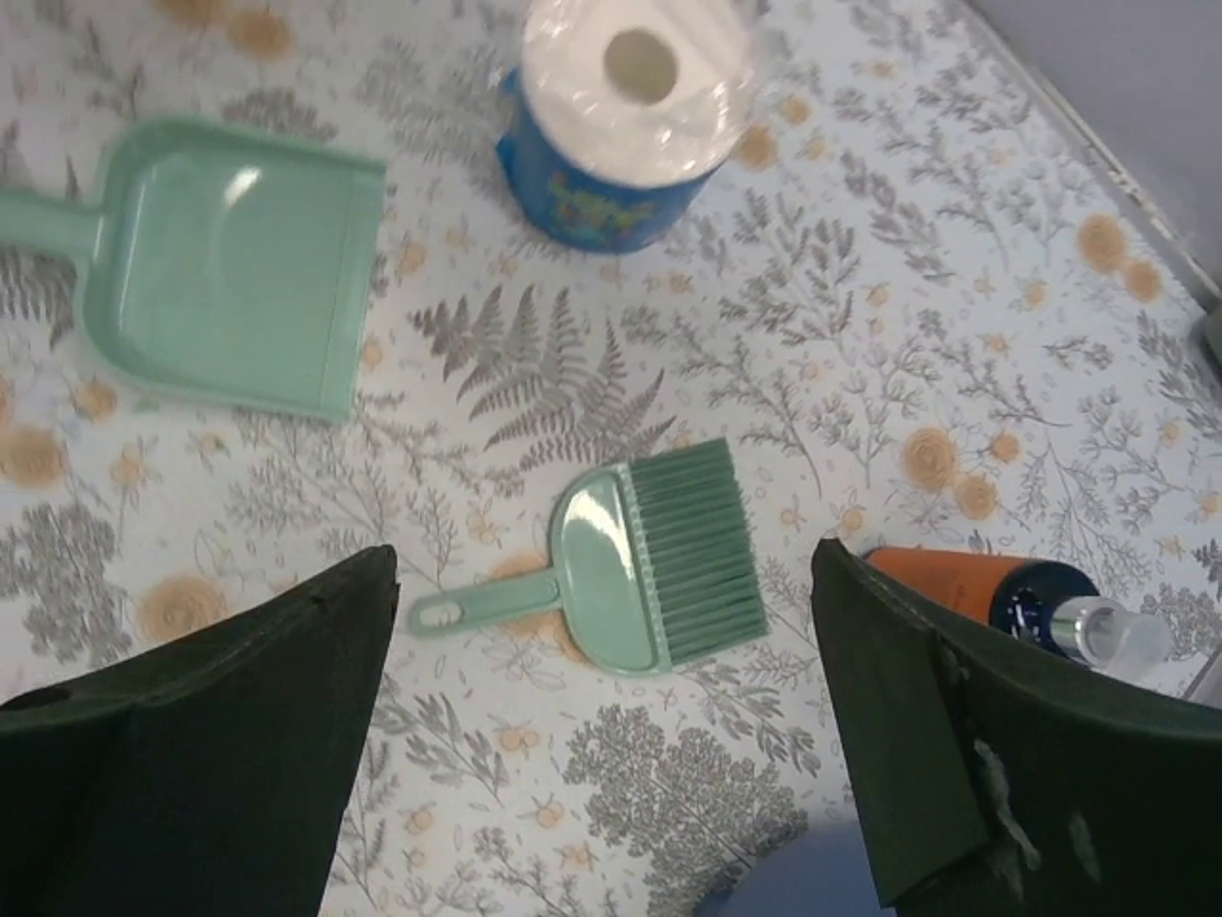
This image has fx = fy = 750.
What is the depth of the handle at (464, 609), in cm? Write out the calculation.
Actual size ≈ 8.2 cm
Opposite edges: (408, 622), (559, 588)
Size in the image = √((559 - 408)² + (622 - 588)²) = 155 px
Distance from the camera = focal length · actual size / size in the image = 750 · 8.2 / 155 = 39.7 cm
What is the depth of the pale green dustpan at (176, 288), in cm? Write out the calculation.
Actual size ≈ 14.1 cm
Opposite edges: (160, 390), (204, 120)
Size in the image = √((204 - 160)² + (390 - 120)²) = 274 px
Distance from the camera = focal length · actual size / size in the image = 750 · 14.1 / 274 = 38.6 cm
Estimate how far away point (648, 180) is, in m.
0.33
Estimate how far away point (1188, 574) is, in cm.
50.6
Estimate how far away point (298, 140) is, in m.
0.40
